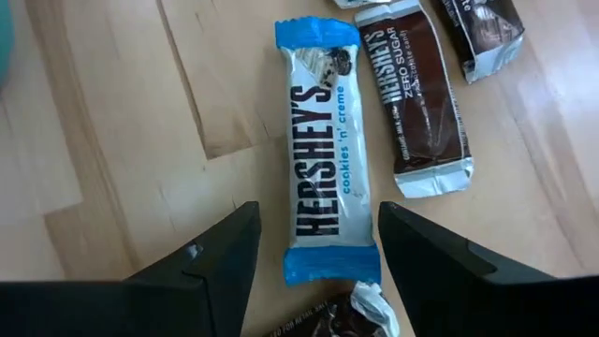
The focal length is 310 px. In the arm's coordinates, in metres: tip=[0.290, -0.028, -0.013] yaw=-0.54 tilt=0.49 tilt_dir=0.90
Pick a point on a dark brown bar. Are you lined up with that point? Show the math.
Dark brown bar: pixel (413, 103)
Spot straight below the gripper: (327, 217)
Gap right in the image ≈ 0.029 m
Gap up in the image ≈ 0.041 m
Image right, in the arm's axes = (cos(yaw), sin(yaw)) = (cos(-0.54), sin(-0.54)) = (0.858, -0.514)
Image up, in the arm's axes = (-sin(yaw), cos(yaw)) = (0.514, 0.858)
Move = gap right × image right + gap up × image up = 0.029 × (0.858, -0.514) + 0.041 × (0.514, 0.858) = (0.046, 0.020) m
Target = tip + move = (0.290, -0.028) + (0.046, 0.020) = (0.336, -0.008) m
Length of the move = √(0.046² + 0.020²) = 0.050 m
Lined up (within 0.02 m)? 0.050 ≥ 0.02, so no
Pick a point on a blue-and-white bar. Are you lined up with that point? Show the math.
Blue-and-white bar: pixel (324, 149)
Spot straight below the gripper: (327, 217)
Gap right in the image ≈ -0.003 m
Gap up in the image ≈ 0.023 m
Image right, in the arm's axes = (cos(yaw), sin(yaw)) = (cos(-0.54), sin(-0.54)) = (0.858, -0.514)
Image up, in the arm's axes = (-sin(yaw), cos(yaw)) = (0.514, 0.858)
Move = gap right × image right + gap up × image up = -0.003 × (0.858, -0.514) + 0.023 × (0.514, 0.858) = (0.009, 0.021) m
Target = tip + move = (0.290, -0.028) + (0.009, 0.021) = (0.299, -0.007) m
Length of the move = √(0.009² + 0.021²) = 0.023 m
Lined up (within 0.02 m)? 0.023 ≥ 0.02, so no
